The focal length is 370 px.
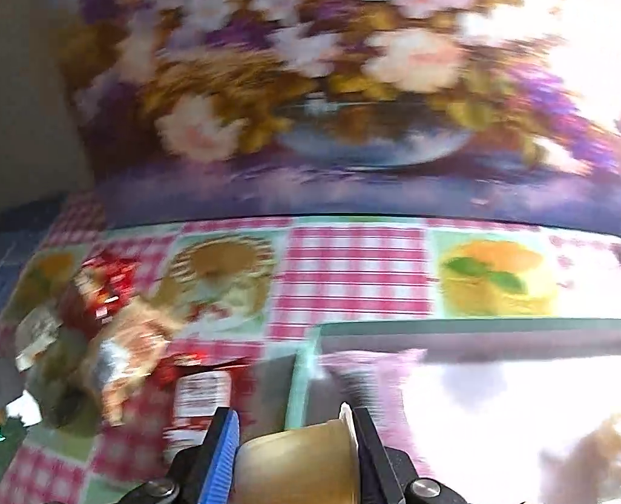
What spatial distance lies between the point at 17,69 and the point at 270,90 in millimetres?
431

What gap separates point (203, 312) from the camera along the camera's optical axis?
0.297 meters

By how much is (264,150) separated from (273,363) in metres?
0.192

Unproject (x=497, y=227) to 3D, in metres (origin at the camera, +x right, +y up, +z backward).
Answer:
(0.175, 0.029, -0.319)

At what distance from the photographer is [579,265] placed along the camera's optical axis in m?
0.275

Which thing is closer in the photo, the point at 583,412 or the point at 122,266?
the point at 583,412

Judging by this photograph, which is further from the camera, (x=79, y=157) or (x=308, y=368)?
(x=79, y=157)

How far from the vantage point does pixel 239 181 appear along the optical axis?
0.355 meters

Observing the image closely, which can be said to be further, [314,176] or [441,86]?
[314,176]

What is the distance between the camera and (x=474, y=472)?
17.7 cm

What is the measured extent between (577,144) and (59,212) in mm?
663

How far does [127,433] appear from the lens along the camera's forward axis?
227 mm

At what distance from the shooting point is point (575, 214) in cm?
29.7

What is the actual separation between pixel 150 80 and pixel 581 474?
0.469 meters

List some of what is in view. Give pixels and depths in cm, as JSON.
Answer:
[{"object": "small beige jelly cup", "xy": [298, 468], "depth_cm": 9.2}, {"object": "white tray", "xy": [461, 325], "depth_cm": 22.5}]

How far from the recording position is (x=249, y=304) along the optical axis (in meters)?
0.295

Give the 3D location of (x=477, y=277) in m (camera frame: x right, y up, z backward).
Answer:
(0.136, -0.016, -0.282)

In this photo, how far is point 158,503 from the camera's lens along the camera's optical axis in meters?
0.059
